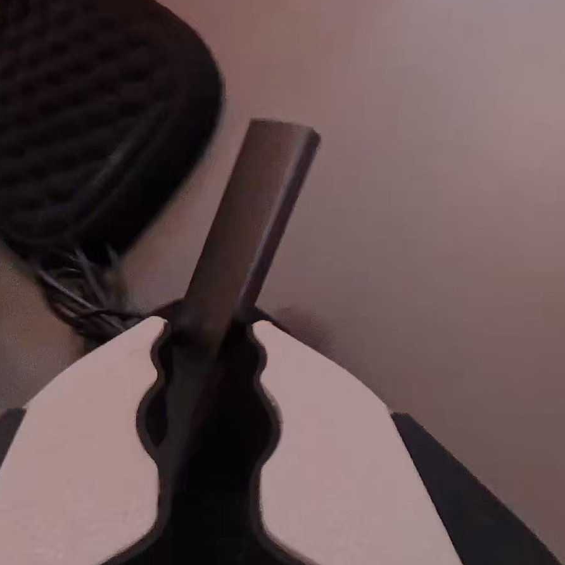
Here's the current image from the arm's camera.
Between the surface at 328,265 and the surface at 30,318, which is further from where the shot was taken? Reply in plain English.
That's the surface at 30,318.
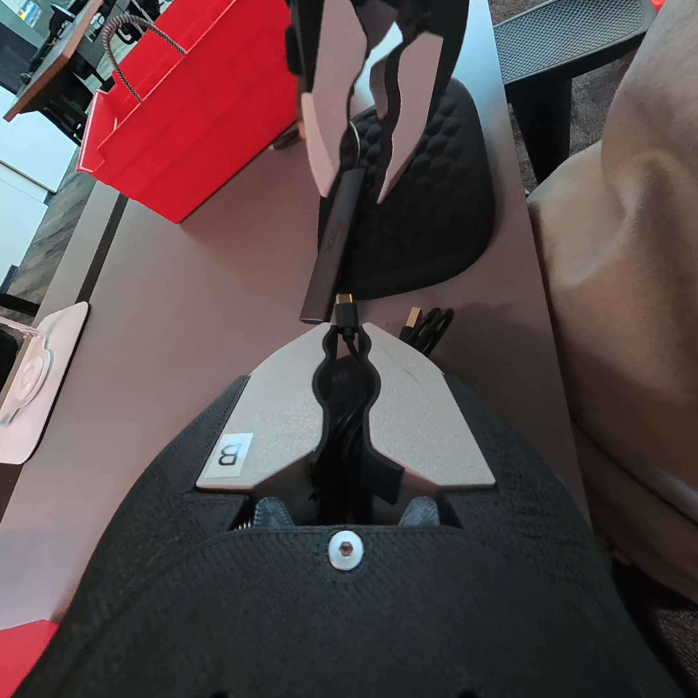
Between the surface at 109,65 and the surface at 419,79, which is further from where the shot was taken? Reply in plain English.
That's the surface at 109,65.
